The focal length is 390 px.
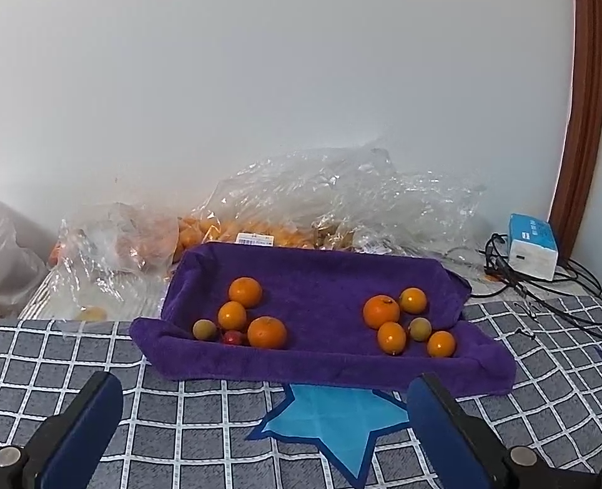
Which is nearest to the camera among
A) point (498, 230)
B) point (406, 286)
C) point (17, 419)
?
point (17, 419)

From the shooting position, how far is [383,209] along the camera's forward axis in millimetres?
593

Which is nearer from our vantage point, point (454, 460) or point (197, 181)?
point (454, 460)

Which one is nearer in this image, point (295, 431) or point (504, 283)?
point (295, 431)

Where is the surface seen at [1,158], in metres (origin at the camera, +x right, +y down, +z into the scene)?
(-0.557, -0.176, 0.549)

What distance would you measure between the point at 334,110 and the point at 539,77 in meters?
0.42

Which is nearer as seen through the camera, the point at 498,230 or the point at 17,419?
the point at 17,419

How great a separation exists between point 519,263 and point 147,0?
28.86 inches

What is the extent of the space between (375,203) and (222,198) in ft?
0.78

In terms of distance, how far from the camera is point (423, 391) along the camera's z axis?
0.334 ft

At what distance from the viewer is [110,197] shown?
61.4cm

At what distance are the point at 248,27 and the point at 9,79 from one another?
0.43 meters

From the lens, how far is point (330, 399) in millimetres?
347

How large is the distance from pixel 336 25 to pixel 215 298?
44.8 cm

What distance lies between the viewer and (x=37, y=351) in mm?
346

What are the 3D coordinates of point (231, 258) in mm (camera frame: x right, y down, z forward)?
(-95, 19, 524)

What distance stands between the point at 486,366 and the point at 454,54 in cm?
50.4

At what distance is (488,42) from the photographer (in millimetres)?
555

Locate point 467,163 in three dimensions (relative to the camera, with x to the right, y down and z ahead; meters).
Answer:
(0.308, -0.151, 0.653)

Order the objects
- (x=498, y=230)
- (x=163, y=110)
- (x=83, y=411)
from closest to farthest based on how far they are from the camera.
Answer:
(x=83, y=411), (x=163, y=110), (x=498, y=230)

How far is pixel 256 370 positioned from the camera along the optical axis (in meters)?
0.35

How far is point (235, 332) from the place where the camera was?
0.39m

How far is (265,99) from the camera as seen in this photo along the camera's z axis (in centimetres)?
57.6
